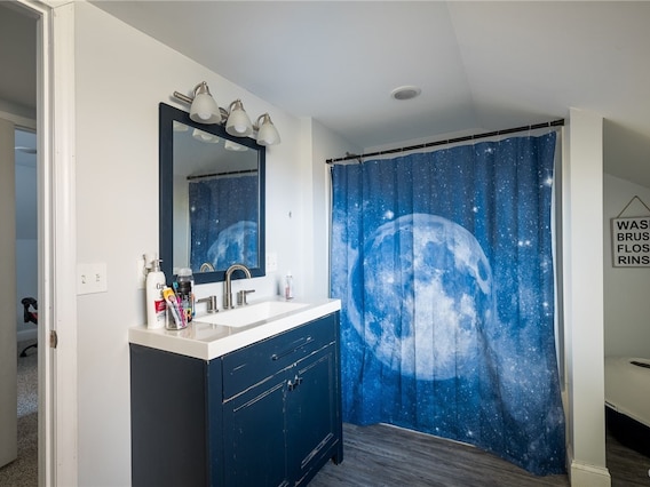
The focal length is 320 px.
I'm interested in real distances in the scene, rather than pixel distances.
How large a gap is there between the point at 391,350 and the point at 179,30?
87.0 inches

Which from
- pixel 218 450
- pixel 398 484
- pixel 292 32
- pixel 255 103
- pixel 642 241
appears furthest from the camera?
pixel 642 241

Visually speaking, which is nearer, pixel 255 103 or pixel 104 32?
pixel 104 32

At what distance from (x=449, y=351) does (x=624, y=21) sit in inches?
70.0

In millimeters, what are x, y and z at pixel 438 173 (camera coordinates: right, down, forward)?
(752, -464, 2109)

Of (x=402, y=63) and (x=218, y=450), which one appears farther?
(x=402, y=63)

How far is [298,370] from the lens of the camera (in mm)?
1599

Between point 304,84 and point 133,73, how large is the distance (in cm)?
89

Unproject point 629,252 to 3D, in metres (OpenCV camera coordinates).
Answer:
(2.39, 0.07, 2.49)

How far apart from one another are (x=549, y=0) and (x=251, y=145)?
5.07ft

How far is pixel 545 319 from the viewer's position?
1.79 metres

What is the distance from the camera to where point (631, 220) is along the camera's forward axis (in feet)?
8.11

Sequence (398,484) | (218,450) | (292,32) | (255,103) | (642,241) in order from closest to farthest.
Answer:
(218,450), (292,32), (398,484), (255,103), (642,241)

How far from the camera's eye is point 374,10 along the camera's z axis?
4.17 ft

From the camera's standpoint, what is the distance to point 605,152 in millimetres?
2093

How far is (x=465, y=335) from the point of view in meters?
2.04

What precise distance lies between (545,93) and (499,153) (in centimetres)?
38

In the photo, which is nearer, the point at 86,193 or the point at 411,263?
the point at 86,193

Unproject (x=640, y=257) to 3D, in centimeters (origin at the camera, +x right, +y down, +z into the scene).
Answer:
(244, 11, 245)

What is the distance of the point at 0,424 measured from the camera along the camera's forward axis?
1861 millimetres

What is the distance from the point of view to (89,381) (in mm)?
1246

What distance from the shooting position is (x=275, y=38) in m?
1.47

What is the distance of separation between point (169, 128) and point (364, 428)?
2.27 meters
